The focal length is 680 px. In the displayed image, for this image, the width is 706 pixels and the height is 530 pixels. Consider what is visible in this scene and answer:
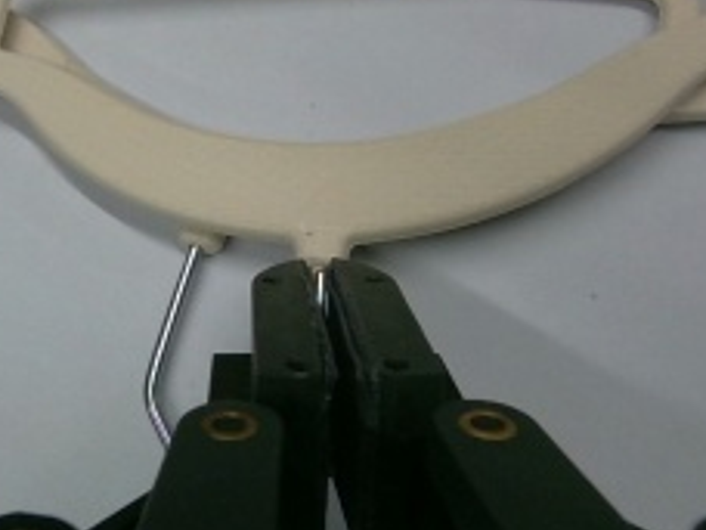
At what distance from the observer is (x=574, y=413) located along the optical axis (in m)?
0.104

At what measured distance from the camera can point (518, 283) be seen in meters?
0.113

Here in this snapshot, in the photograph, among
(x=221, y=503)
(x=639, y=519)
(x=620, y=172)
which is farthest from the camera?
(x=620, y=172)

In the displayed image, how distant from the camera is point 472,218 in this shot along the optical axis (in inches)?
3.96

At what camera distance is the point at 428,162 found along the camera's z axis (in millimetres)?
101

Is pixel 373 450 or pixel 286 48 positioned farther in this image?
pixel 286 48

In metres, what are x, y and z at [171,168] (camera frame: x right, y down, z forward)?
(-0.029, -0.015, 0.103)

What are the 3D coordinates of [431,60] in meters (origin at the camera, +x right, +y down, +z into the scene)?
(0.015, -0.039, 0.133)

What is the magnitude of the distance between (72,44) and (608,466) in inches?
5.17

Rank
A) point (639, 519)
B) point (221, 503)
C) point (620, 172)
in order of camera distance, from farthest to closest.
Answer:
point (620, 172)
point (639, 519)
point (221, 503)

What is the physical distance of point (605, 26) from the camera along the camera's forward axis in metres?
0.134

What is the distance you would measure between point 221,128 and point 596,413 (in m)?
0.082

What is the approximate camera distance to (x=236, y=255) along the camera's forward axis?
105 millimetres

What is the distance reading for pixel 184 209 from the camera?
0.100 metres

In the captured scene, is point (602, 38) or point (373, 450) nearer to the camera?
point (373, 450)

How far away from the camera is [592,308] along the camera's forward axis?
0.111m

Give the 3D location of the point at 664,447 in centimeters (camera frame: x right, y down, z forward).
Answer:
(4.4, 2.6, 10.2)

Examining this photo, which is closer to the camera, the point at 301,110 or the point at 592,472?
the point at 592,472

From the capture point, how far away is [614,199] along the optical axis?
118 mm

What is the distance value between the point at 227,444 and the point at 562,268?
70 mm

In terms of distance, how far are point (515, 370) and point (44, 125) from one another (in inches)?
3.49

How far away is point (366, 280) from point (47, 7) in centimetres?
11.2

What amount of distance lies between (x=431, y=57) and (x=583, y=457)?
77 millimetres
